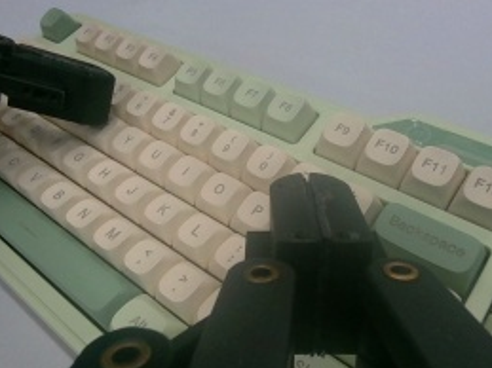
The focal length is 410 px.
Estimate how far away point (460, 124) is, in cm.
21.0
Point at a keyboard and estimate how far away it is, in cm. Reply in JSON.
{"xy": [105, 215], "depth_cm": 16.7}
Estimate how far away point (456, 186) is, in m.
0.145
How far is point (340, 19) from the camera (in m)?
0.279
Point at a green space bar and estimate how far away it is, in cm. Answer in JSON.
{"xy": [88, 281], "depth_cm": 15.1}
